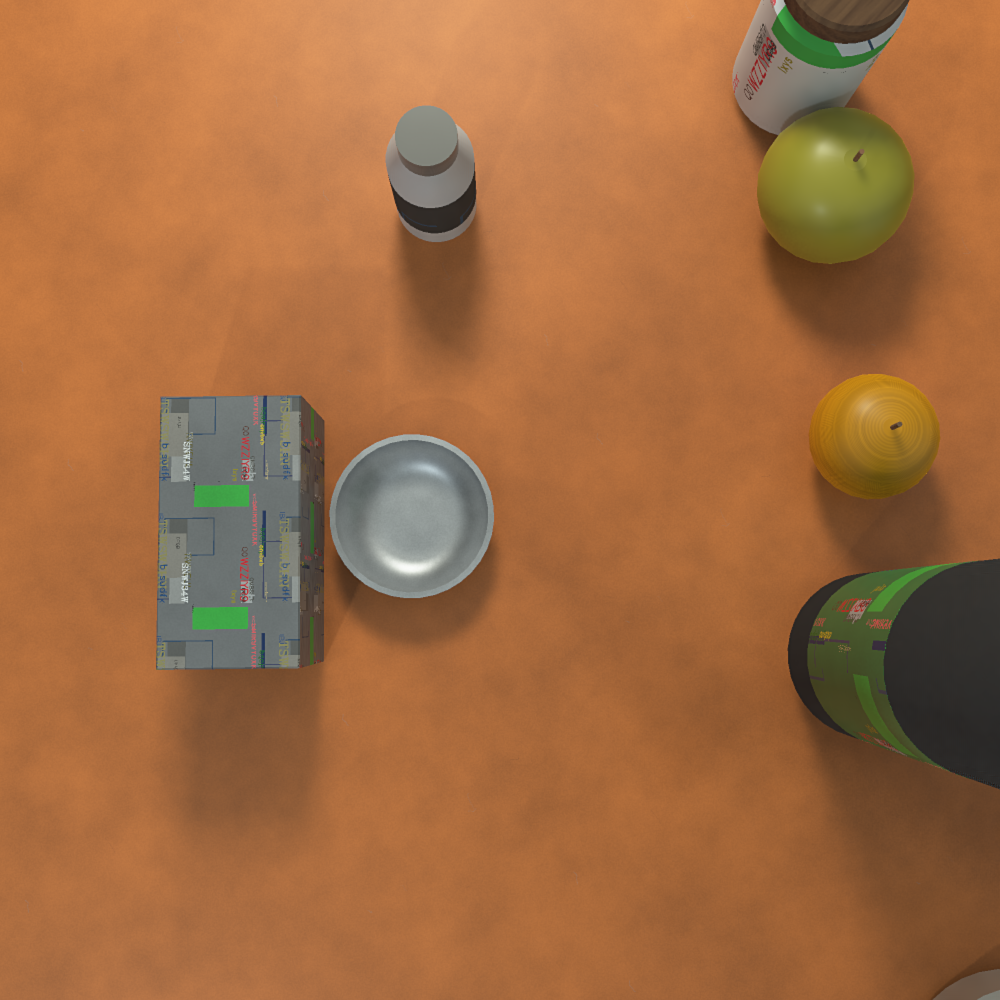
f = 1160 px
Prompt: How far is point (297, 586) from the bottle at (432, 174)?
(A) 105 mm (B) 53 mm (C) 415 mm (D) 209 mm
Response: (D)

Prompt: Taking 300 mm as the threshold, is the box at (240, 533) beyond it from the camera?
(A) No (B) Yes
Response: (B)

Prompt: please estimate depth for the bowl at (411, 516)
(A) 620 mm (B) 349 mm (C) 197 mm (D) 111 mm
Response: (A)

